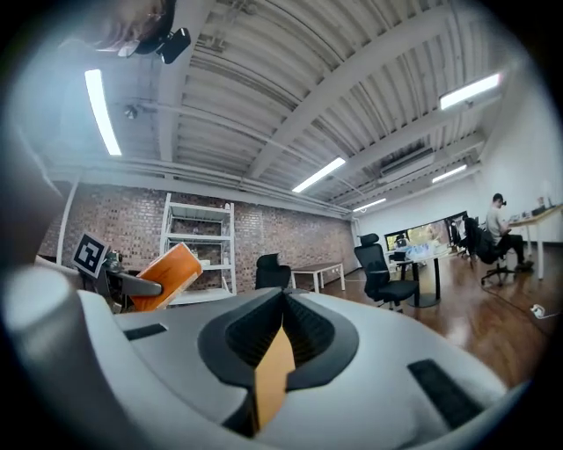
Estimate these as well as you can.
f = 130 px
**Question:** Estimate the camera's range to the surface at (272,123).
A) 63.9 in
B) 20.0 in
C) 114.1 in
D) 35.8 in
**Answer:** A

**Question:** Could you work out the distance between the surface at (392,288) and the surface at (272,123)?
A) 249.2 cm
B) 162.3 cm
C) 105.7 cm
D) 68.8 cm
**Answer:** A

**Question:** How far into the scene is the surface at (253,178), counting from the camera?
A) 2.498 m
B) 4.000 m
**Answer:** A

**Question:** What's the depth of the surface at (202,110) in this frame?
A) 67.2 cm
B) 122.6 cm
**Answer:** B

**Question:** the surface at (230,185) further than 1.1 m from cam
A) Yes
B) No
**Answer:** A

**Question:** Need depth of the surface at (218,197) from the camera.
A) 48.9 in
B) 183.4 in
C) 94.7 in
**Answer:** C

